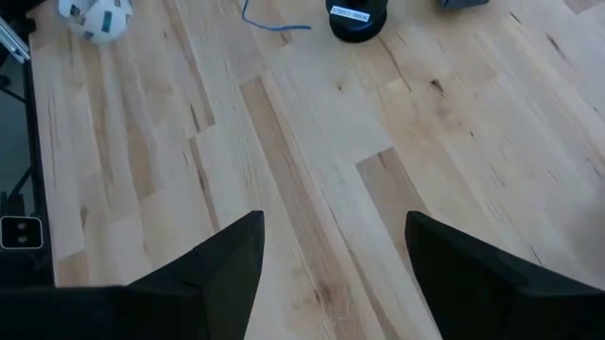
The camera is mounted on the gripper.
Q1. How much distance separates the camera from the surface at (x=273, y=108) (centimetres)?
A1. 36.6 centimetres

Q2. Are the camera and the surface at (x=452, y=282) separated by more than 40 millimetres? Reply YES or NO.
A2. YES

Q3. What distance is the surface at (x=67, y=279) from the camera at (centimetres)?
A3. 38.0 centimetres

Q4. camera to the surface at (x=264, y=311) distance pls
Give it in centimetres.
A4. 31.1 centimetres

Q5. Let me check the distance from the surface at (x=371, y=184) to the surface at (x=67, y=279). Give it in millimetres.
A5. 392 millimetres

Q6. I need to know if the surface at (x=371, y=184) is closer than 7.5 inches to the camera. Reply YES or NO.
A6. NO

